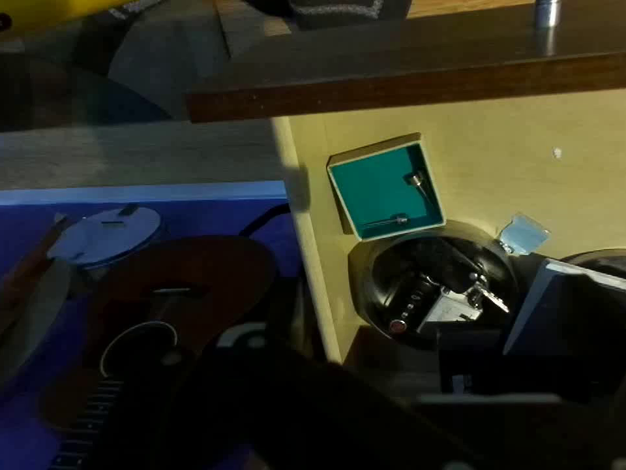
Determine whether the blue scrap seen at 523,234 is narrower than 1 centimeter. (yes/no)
No.
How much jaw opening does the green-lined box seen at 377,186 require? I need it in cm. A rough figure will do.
7 centimeters.
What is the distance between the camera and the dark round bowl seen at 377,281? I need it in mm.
420 millimeters.
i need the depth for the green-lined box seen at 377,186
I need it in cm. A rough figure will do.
37 centimeters.
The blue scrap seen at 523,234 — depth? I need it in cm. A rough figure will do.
37 centimeters.
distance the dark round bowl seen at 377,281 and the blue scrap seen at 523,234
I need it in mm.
127 millimeters.
